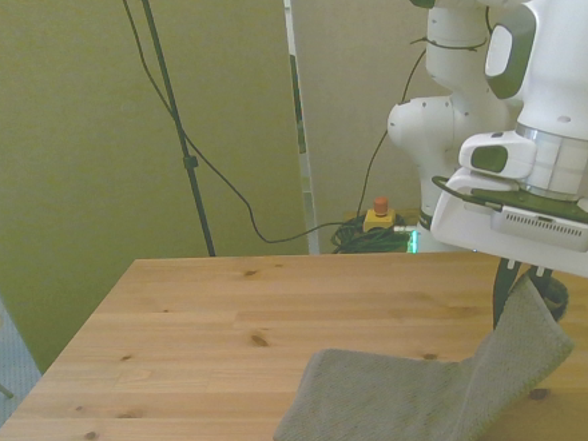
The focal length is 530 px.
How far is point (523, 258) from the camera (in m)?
0.509
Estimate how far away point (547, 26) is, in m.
0.423
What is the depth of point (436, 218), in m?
0.516
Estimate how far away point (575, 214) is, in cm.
47.7
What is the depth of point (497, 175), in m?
0.468
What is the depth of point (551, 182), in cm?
44.8
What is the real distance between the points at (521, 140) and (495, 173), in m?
0.034
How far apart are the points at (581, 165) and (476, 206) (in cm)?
10.2
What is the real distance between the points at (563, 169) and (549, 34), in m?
0.106
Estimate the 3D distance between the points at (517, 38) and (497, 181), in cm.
12.2
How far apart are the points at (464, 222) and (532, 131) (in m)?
0.104
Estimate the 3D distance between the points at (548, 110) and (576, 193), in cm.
7.4
